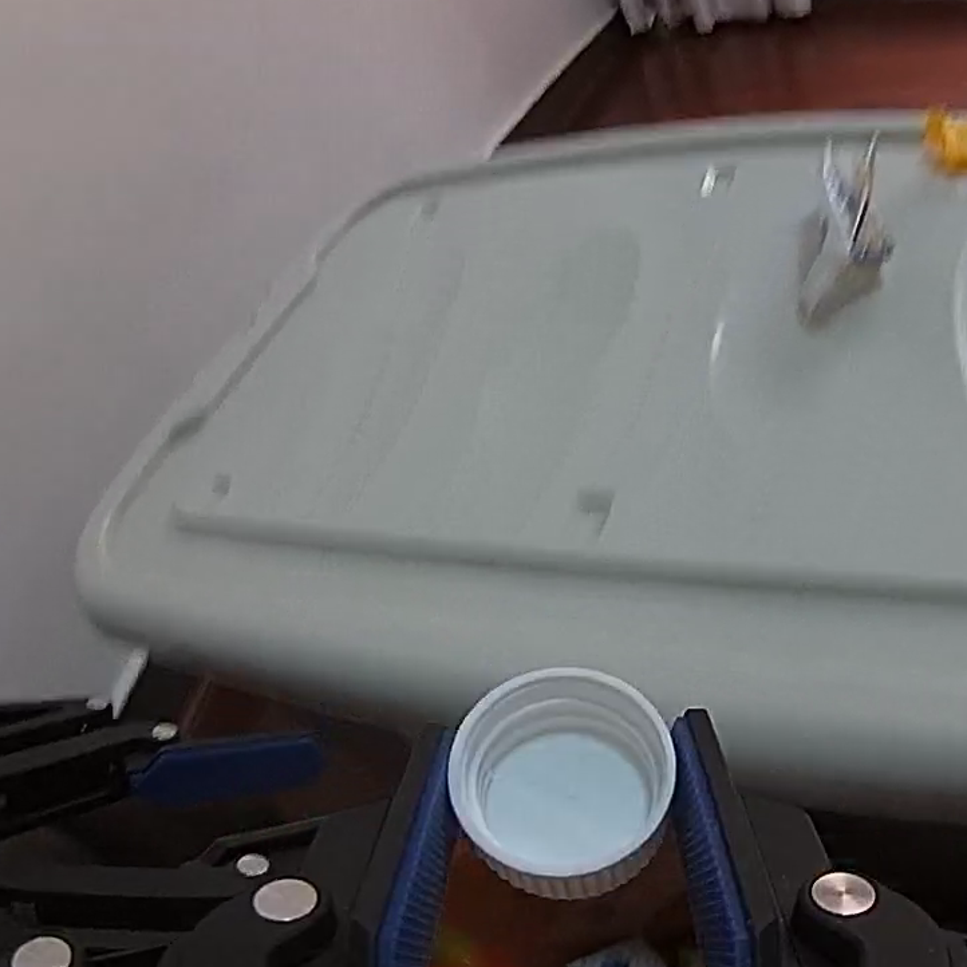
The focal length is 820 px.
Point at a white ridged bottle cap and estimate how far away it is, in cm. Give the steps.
Location: (564, 793)
Endpoints: (561, 668), (561, 899)
Apparent size = 899 − 668 = 231 px
True size ≈ 3.5 cm
Distance = focal length × true size / apparent size = 820 × 3.5 / 231 = 12.4 cm
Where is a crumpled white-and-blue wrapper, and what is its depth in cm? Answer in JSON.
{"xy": [844, 245], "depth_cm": 35.9}
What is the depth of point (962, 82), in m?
1.30
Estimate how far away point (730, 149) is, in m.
0.53
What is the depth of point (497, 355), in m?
0.44
